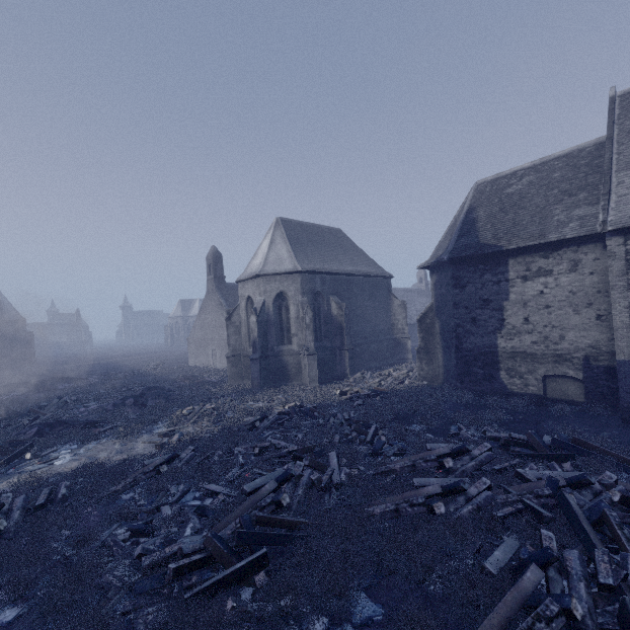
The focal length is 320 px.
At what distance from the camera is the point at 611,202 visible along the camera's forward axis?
39.3ft

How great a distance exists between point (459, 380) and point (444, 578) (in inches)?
511

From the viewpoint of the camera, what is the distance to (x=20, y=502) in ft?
25.7

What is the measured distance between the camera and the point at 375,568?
561cm

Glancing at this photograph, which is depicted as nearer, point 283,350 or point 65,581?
point 65,581

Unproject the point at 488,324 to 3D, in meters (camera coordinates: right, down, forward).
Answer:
(8.29, 0.47, 15.49)

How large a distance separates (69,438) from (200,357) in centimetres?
2375

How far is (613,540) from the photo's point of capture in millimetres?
5811

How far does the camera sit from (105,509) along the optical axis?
25.1 feet

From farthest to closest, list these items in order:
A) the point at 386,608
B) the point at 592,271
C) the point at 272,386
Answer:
the point at 272,386 > the point at 592,271 > the point at 386,608

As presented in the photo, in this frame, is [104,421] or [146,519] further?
[104,421]

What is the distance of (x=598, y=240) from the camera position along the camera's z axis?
1240cm

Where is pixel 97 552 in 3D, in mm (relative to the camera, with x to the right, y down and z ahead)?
(-4022, 4397, 6020)

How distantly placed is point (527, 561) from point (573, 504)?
1.94 m

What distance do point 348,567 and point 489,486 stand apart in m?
3.84

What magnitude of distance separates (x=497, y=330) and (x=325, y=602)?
1379 centimetres

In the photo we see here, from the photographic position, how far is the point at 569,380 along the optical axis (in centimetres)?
1365

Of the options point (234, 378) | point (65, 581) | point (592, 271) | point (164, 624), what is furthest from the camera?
point (234, 378)

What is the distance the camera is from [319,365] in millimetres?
21723

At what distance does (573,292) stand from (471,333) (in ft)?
14.6

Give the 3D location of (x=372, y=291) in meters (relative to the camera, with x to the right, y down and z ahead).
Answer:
(4.59, -1.90, 26.07)

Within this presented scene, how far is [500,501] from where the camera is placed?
680 cm

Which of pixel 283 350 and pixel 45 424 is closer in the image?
pixel 45 424
